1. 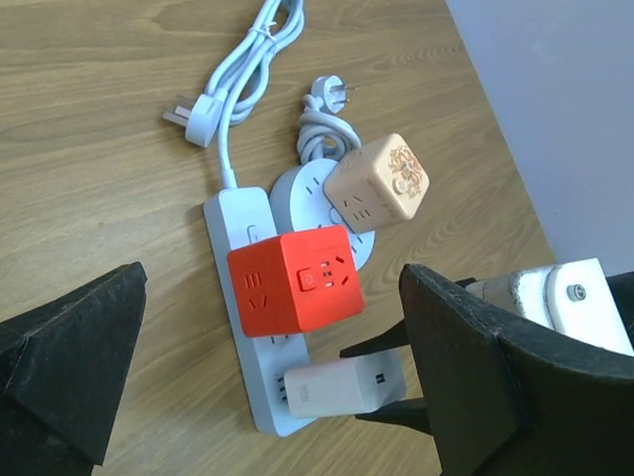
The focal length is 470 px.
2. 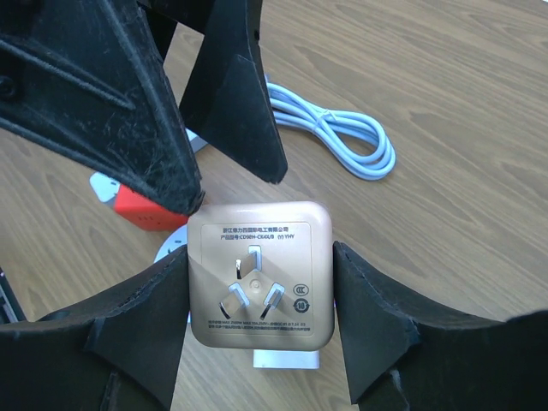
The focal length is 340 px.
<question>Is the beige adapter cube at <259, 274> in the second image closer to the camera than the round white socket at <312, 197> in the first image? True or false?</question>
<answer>true</answer>
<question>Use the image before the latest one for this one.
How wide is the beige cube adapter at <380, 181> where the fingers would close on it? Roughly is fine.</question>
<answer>77mm</answer>
